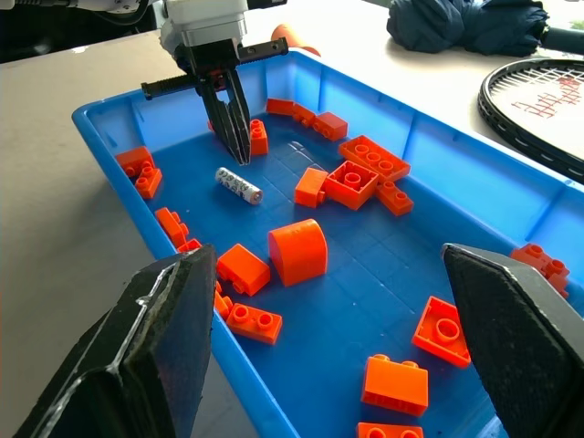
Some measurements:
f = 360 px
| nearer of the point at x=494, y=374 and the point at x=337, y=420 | point at x=494, y=374 |
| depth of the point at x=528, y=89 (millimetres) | 422 |
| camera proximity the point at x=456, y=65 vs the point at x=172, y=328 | point at x=172, y=328 |
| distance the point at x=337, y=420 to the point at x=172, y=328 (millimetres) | 141 |
